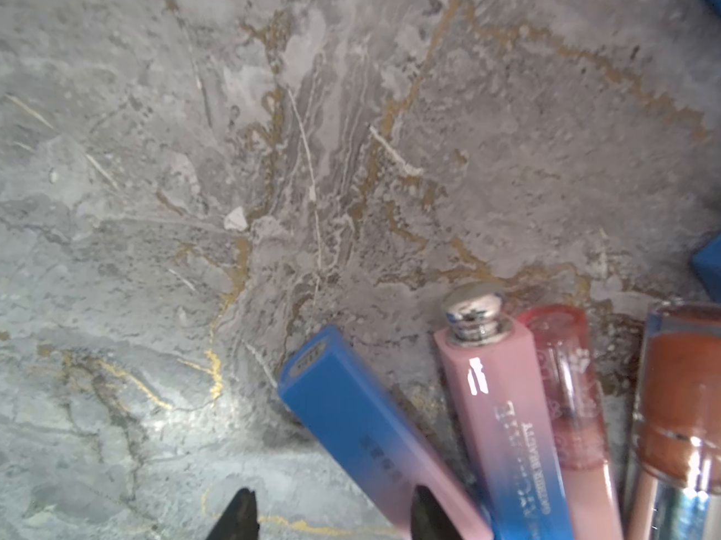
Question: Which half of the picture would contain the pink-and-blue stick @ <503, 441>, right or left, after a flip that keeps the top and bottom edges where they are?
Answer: left

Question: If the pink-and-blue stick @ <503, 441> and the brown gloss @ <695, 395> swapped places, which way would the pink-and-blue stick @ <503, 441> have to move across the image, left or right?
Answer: right

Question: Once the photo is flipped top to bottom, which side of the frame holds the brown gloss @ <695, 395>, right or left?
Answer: right

